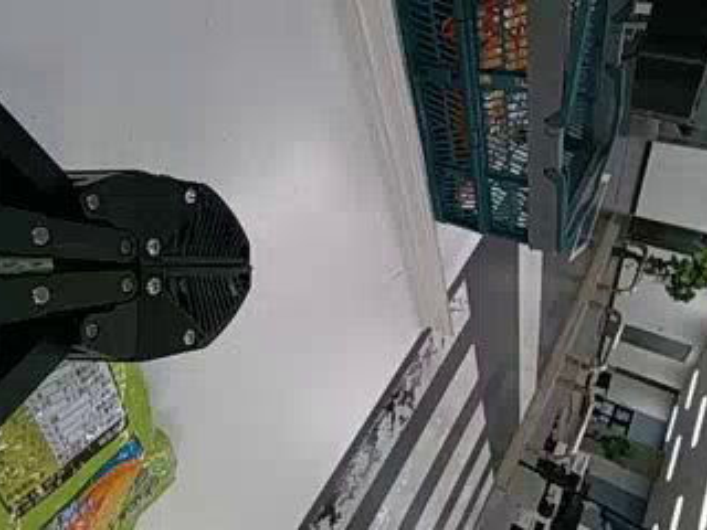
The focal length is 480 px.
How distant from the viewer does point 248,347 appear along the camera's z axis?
0.398 meters

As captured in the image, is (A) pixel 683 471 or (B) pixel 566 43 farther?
(A) pixel 683 471

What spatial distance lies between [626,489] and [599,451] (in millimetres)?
1019

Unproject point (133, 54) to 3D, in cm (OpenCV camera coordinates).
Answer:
(-11.4, -11.0, 26.0)

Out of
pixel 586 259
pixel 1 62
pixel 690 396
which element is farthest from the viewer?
pixel 690 396

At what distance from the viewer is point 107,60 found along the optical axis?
25.1cm

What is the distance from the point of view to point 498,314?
146.60 inches

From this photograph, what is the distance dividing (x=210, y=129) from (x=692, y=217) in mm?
10830

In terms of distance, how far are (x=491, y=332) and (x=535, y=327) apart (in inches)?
66.37

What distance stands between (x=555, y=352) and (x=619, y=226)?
325.5 cm

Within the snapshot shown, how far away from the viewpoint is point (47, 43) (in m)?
0.229

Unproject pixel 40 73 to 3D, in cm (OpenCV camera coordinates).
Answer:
(-14.1, -8.7, 23.1)

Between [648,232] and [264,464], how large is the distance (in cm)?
1087.5

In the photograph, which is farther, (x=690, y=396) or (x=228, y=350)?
(x=690, y=396)

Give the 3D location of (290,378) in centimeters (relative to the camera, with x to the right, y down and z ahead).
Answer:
(-5.7, 10.6, 45.6)

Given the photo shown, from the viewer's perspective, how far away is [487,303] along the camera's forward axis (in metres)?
3.377

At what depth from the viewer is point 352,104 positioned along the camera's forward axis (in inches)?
16.11

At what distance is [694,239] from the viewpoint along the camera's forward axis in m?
8.912

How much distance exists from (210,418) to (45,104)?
24.9cm

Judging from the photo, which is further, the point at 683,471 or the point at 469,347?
the point at 683,471

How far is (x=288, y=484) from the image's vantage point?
503 millimetres

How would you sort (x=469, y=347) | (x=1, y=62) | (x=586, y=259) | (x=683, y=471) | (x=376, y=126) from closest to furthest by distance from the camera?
1. (x=1, y=62)
2. (x=376, y=126)
3. (x=469, y=347)
4. (x=586, y=259)
5. (x=683, y=471)

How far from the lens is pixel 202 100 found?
0.299 m
